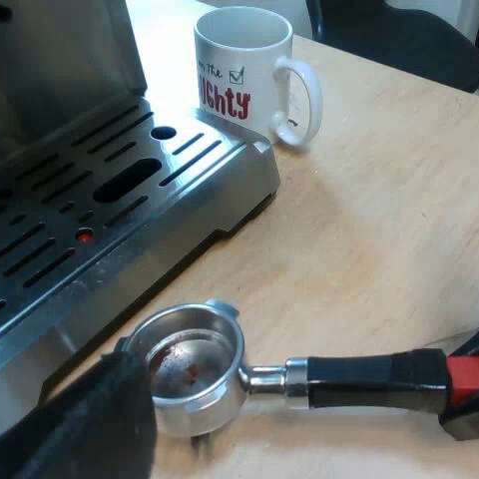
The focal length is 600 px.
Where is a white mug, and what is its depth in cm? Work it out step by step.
Location: (246, 39)
Edges: (198, 76), (316, 76)
Apparent size = 316 - 198 = 118 px
Real size ≈ 10.1 cm
Distance = focal length · real size / apparent size = 600 · 10.1 / 118 = 51.4 cm
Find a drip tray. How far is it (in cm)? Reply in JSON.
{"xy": [98, 214], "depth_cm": 38.0}
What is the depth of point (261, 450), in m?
0.338
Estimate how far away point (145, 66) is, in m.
0.625
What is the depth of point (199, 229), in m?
0.408
